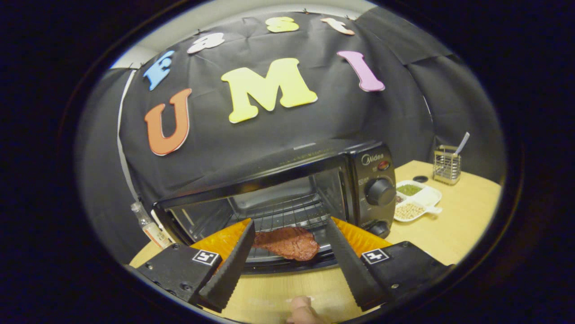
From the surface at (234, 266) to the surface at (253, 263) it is 14.1 cm.
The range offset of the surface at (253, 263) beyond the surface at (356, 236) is 7.0 cm.
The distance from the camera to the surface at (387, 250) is 6.0 cm.
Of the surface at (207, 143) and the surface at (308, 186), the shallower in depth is the surface at (308, 186).
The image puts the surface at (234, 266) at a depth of 6.7 cm.
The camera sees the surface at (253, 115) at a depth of 48.0 cm.
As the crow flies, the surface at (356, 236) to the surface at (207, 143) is 54.4 cm.
